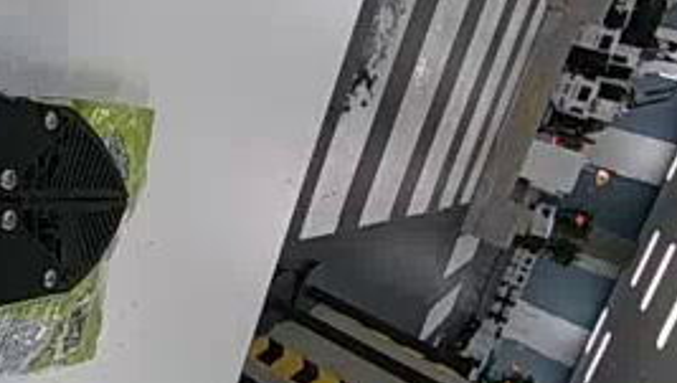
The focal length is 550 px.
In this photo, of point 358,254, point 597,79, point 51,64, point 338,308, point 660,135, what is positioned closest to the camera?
point 51,64

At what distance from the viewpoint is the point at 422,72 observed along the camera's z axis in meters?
3.203

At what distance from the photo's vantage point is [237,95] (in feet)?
1.415

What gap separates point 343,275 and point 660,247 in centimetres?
936.5

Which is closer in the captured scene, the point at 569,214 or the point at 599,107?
the point at 599,107

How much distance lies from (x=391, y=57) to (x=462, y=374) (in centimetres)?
153.6

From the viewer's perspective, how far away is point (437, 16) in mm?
3086

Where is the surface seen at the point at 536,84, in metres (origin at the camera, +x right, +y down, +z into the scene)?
(2.348, -1.279, 6.831)

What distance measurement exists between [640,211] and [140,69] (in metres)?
14.705

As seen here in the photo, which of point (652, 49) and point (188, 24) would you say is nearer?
point (188, 24)

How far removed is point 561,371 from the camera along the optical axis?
44.264ft

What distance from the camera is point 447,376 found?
2834 mm

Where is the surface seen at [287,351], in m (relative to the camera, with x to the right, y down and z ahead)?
(-0.233, 0.718, 2.458)

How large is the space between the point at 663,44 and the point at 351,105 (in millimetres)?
9847

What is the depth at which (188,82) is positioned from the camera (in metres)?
0.378

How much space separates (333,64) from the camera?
1.825ft

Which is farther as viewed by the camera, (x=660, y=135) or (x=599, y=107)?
(x=660, y=135)

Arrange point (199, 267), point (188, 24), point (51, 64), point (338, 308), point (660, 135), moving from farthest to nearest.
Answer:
point (660, 135) > point (338, 308) > point (199, 267) > point (188, 24) > point (51, 64)

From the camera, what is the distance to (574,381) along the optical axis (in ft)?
42.170

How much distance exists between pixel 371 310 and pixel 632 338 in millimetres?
6946

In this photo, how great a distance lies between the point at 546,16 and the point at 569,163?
2.934 metres

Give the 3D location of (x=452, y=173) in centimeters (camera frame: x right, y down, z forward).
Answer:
(98.1, -15.5, 492.3)

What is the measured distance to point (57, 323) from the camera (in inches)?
11.36
